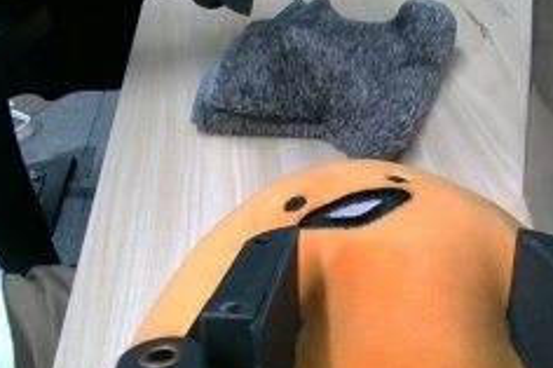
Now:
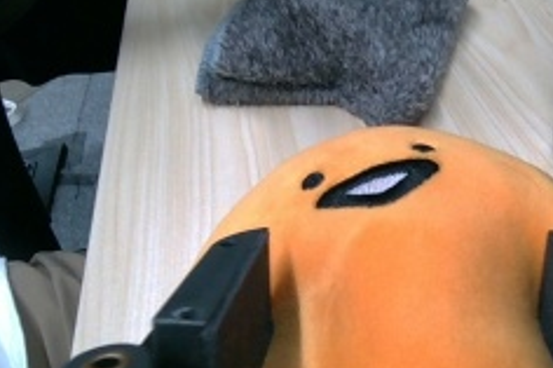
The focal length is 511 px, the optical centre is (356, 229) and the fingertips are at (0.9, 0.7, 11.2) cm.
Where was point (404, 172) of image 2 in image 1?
[379, 199]
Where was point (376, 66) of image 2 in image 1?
[358, 105]
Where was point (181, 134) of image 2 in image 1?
[174, 160]
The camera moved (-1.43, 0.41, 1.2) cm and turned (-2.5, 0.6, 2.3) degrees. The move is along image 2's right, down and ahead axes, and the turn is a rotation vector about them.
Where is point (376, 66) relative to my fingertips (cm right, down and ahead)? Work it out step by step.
In image 1: (358, 105)
Lens distortion: small
With the camera's turn undone = (358, 105) rotated by (2.5, -0.6, -2.3) degrees = (347, 81)
Shift in x = 347 - 376 = -29 px
Pixels from centre = 347 - 356 = -9 px
Depth = (focal length * move right - pixels from centre * move ahead) / shift = (511 * (-1.43) - (-9) * 1.2) / (-29) = (-730.73 - (-10.8)) / (-29) = -719.93 / (-29) = 24.8 cm
Right of the camera = (x - centre x) * depth / focal length = (376 - 356) * 24.8 / 511 = 1.0 cm
Down from the camera = (y - centre y) * depth / focal length = (66 - 229) * 24.8 / 511 = -7.9 cm
Offset = (right, down, depth) - fingertips = (1.0, -7.9, 24.8) - (0.9, 0.7, 11.2) = (0.1, -8.6, 13.6) cm
Would the fingertips close on that exact spot? no
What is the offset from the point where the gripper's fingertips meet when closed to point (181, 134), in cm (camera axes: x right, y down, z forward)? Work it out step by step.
In image 1: (174, 160)
Lens distortion: small
With the camera's turn undone = (174, 160) rotated by (2.5, -0.6, -2.3) degrees = (164, 144)
Shift in x = 164 - 181 = -17 px
Pixels from centre = 164 - 356 = -192 px
Depth = (focal length * move right - pixels from centre * move ahead) / shift = (511 * (-1.43) - (-192) * 1.2) / (-17) = (-730.73 - (-230.4)) / (-17) = -500.33 / (-17) = 29.4 cm
Right of the camera = (x - centre x) * depth / focal length = (181 - 356) * 29.4 / 511 = -10.1 cm
Down from the camera = (y - centre y) * depth / focal length = (134 - 229) * 29.4 / 511 = -5.5 cm
Offset = (right, down, depth) - fingertips = (-10.1, -5.5, 29.4) - (0.9, 0.7, 11.2) = (-11.0, -6.2, 18.2) cm
Would the fingertips close on that exact spot? no
